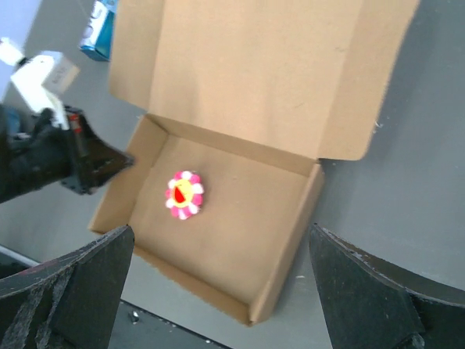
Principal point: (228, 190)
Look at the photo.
From the spot where the gripper fingertips meet, where is the plush flower? I want three numbers in centimeters, along the camera axes x forward, y right, z down. (27.7, -5.8, -1.4)
